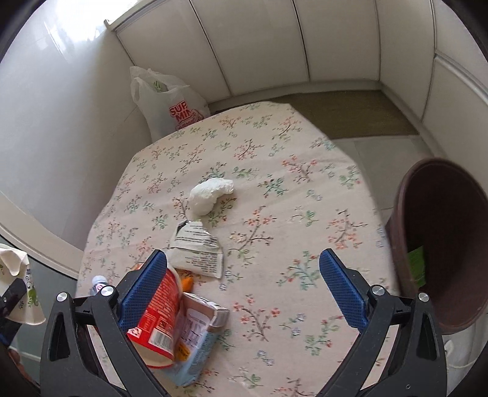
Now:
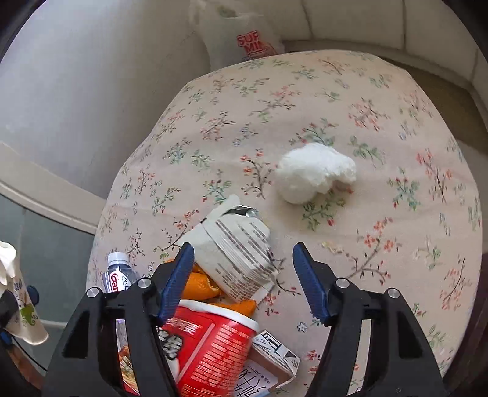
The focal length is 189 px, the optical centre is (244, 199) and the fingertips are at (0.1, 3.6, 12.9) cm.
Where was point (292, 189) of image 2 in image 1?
[196, 205]
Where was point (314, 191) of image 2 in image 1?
[208, 203]
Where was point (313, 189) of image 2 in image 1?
[206, 201]
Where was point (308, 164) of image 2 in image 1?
[201, 189]
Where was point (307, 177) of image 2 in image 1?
[201, 195]
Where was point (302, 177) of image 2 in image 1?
[198, 196]
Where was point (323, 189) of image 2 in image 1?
[213, 200]
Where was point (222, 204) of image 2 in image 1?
[165, 228]
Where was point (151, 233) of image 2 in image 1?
[122, 260]
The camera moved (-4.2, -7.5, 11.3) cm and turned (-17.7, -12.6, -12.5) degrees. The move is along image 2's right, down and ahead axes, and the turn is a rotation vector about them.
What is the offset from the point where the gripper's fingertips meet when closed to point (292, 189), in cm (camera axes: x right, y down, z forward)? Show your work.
Match in image 1: (196, 205)
Lens distortion: small
With the camera's turn undone = (196, 205) rotated by (17.7, 12.6, 12.5) degrees = (244, 140)
Disparity in y = 140 − 189 = -49 px
Pixels from centre = 140 − 199 = -59 px
Depth = (focal length × move down − pixels from centre × move ahead) / disparity = (189 × (-7.5) − (-59) × 11.3) / (-49) = (-1417.5 − (-666.7)) / (-49) = -750.8 / (-49) = 15.3 cm
Right of the camera = (x − centre x) × depth / focal length = (292 − 244) × 15.3 / 189 = 3.9 cm
Down from the camera = (y − centre y) × depth / focal length = (189 − 199) × 15.3 / 189 = -0.8 cm
From the fingertips = (right, down, depth) − fingertips = (3.9, -0.8, 15.3) − (0.1, 3.6, 12.9) = (3.8, -4.4, 2.4) cm
Would closing now pinch that exact spot? no
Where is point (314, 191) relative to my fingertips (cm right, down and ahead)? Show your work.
Match in image 1: (208, 203)
Lens distortion: small
With the camera's turn undone = (208, 203) rotated by (17.7, 12.6, 12.5) degrees = (256, 140)
Disparity in x = 256 − 314 = -58 px
Pixels from centre = 256 − 244 = 12 px
Depth = (focal length × move right − pixels from centre × move ahead) / disparity = (189 × (-4.2) − 12 × 11.3) / (-58) = (-793.8 − 135.6) / (-58) = -929.4 / (-58) = 16.0 cm
Right of the camera ≈ 6.3 cm
Down from the camera ≈ -0.7 cm
From the fingertips = (right, down, depth) − fingertips = (6.3, -0.7, 16.0) − (0.1, 3.6, 12.9) = (6.2, -4.3, 3.1) cm
Would closing now pinch that exact spot? no
